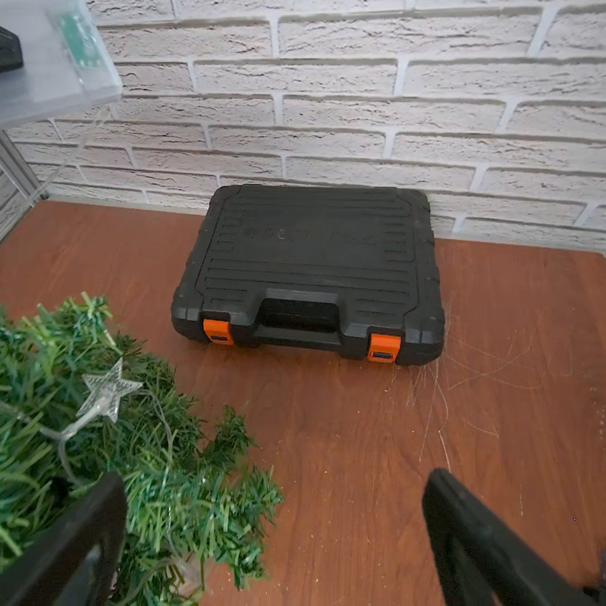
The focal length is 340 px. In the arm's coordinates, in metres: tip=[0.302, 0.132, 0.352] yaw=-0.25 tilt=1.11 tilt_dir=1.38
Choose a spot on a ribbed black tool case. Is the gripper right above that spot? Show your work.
Ribbed black tool case: at (311, 268)
Spot straight below the gripper: (313, 551)
Offset right in the picture ≈ 0.015 m
Offset up in the picture ≈ 0.300 m
Picture right, in the arm's axes = (cos(yaw), sin(yaw)) = (cos(-0.25), sin(-0.25)) = (0.969, -0.247)
Picture up, in the arm's axes = (-sin(yaw), cos(yaw)) = (0.247, 0.969)
Move = offset right · picture right + offset up · picture up = 0.015 · (0.969, -0.247) + 0.300 · (0.247, 0.969) = (0.089, 0.287) m
New position = tip + move = (0.302, 0.132) + (0.089, 0.287) = (0.391, 0.419) m
Length of the move = √(0.089² + 0.287²) = 0.300 m
Lined up (within 0.02 m)? 0.300 ≥ 0.02, so no
